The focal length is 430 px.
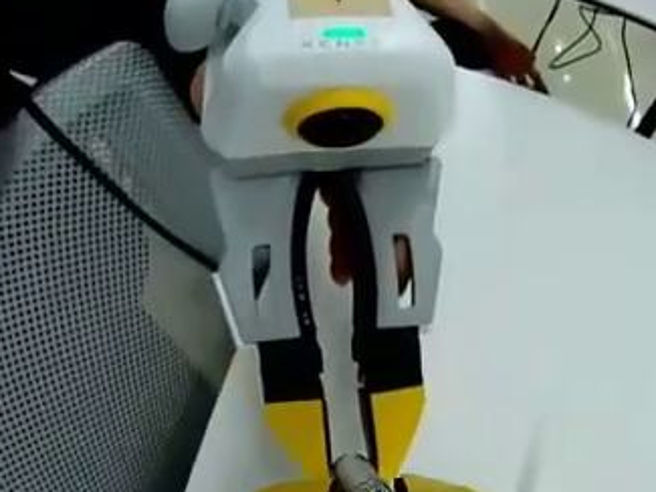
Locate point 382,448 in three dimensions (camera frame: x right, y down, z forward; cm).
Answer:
(2.0, 7.5, 14.5)

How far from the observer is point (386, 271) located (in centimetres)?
15.5

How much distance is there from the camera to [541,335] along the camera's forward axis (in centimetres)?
26.4

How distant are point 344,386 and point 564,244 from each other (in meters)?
0.210

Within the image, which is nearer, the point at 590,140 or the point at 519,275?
the point at 519,275

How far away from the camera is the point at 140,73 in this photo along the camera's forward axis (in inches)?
7.19

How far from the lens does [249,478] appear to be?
0.700 ft

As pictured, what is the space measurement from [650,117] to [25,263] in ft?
2.856

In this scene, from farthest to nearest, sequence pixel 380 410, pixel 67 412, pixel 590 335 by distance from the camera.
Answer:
pixel 590 335 → pixel 67 412 → pixel 380 410

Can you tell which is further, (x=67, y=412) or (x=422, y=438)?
(x=422, y=438)

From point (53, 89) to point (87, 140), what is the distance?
0.104 ft

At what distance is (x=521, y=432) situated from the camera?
227mm

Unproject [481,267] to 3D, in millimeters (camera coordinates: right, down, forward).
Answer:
(110, 14, 294)

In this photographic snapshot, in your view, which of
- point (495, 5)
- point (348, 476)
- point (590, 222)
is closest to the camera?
point (348, 476)

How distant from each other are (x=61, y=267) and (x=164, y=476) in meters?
0.154

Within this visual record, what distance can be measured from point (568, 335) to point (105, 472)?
31.5 cm

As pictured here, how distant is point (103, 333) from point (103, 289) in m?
0.024

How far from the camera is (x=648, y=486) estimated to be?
7.80 inches

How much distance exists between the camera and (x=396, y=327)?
6.00 inches

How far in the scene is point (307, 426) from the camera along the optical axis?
0.145 m

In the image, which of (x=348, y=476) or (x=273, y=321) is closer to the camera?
(x=348, y=476)

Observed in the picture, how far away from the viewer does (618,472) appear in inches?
8.14

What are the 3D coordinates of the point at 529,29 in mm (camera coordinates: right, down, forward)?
(1030, -1180, 1870)
